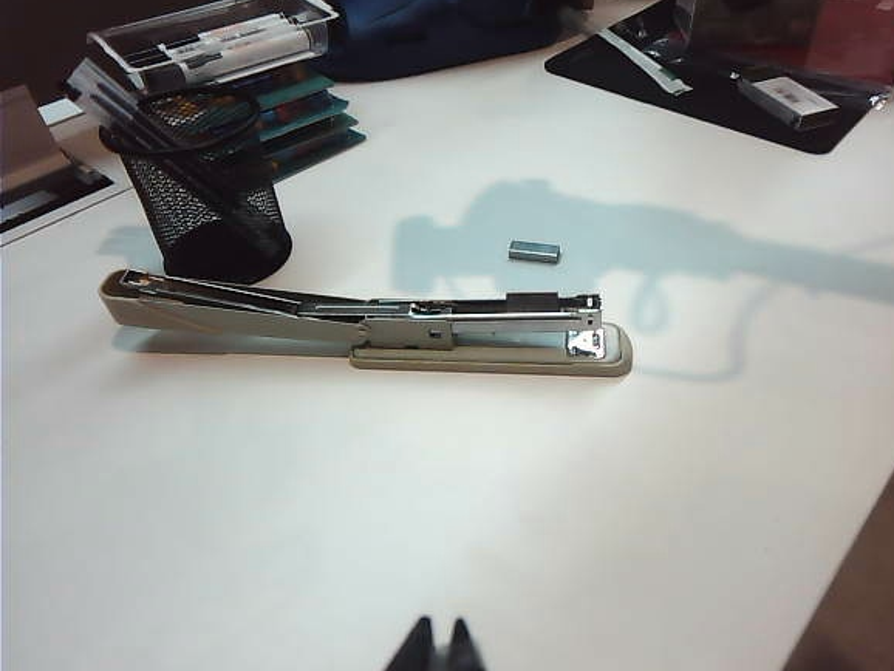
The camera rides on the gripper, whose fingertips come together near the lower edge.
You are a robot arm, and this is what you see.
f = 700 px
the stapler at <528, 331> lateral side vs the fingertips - Right
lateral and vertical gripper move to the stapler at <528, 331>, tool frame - 0.02 m right, then 0.09 m down
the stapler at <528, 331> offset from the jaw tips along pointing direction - 0.29 m
